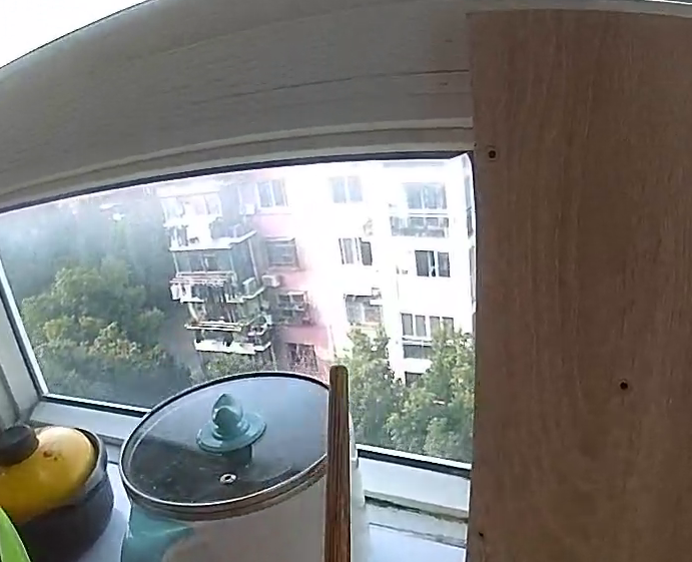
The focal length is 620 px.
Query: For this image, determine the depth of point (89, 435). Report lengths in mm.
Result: About 577 mm.
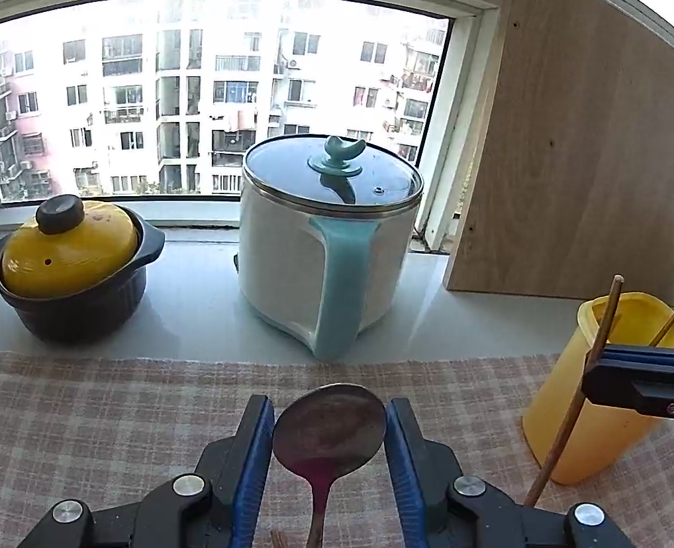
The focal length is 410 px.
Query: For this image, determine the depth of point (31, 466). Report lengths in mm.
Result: About 228 mm.
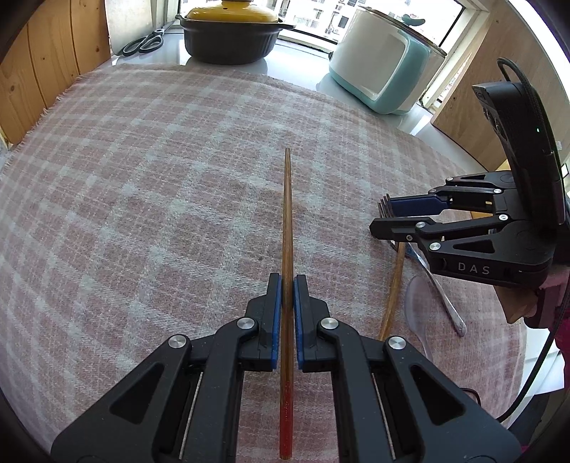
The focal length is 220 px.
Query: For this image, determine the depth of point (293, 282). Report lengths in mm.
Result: About 115 mm.
